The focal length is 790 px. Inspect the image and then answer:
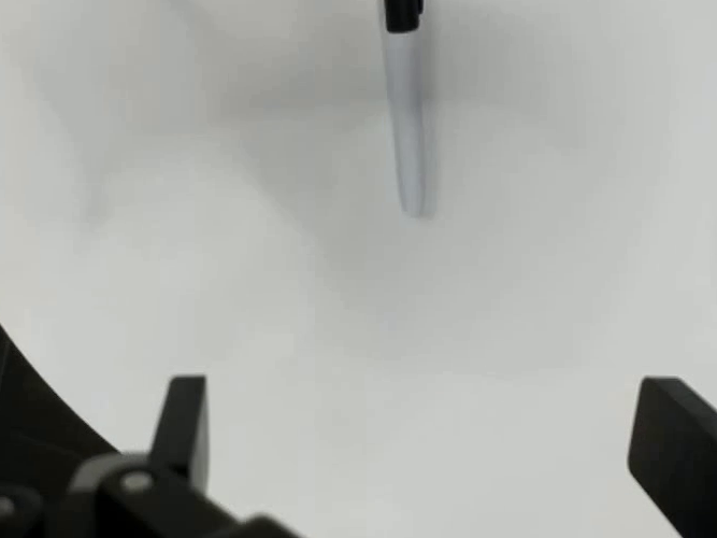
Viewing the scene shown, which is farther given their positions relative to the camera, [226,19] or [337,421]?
[337,421]

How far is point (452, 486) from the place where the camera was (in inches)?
19.14

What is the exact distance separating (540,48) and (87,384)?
308 mm

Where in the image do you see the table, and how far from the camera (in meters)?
(543, 271), 0.405 meters

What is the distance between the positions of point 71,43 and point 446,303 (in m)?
0.222

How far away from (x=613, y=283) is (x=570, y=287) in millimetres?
20

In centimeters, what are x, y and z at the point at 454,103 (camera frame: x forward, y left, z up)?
(36.3, -4.1, 7.3)

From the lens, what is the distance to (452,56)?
0.353m

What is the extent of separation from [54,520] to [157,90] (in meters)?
0.284

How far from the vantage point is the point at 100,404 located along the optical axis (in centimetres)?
46.5

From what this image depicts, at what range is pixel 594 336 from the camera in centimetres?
42.4

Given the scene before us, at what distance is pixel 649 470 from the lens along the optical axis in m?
0.158

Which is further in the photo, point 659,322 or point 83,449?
point 83,449

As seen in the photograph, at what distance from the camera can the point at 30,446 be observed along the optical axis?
1.444m

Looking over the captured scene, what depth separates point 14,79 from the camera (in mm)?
360

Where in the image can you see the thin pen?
(405, 99)

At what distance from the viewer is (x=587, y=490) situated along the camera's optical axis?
48.1 cm

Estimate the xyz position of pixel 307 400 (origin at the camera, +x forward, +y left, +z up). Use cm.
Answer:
(45.6, 3.0, -7.7)

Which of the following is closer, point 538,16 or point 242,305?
point 538,16
